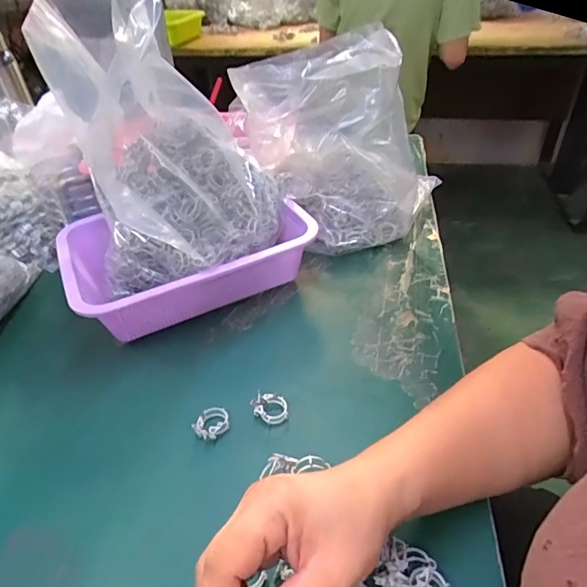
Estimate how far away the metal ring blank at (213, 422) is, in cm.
40.2
